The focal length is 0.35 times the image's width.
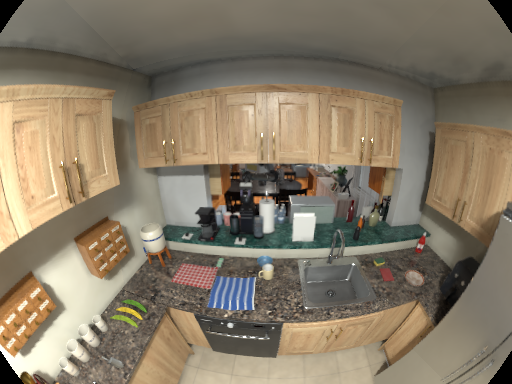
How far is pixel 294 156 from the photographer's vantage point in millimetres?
1108

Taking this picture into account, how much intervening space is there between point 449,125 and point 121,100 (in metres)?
2.530

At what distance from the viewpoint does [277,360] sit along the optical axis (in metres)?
1.195

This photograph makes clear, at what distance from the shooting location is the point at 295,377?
3.255 ft

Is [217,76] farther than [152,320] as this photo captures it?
Yes

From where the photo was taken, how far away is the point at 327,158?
3.571 ft

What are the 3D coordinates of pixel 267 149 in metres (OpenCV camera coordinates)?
(0.072, -0.265, 1.111)

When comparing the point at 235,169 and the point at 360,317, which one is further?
the point at 235,169

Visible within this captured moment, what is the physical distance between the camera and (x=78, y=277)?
630 millimetres

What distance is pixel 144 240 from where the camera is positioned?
3.957ft

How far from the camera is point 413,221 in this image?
1490mm

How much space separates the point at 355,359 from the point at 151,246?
85.84 inches

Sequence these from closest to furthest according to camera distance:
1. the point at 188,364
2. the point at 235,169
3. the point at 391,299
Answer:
the point at 391,299 → the point at 188,364 → the point at 235,169

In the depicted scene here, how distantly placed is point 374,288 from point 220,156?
4.745 feet

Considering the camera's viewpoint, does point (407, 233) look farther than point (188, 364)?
Yes

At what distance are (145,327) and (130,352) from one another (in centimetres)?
20.8

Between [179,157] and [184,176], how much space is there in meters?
0.428

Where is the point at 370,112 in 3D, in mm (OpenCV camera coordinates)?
(757, -525, 953)

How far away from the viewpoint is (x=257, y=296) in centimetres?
107.2

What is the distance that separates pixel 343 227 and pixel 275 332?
3.787 feet

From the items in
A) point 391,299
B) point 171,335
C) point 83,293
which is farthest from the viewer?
point 171,335

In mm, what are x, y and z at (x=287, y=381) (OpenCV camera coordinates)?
(280, 1687, 961)

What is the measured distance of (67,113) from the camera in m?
0.394
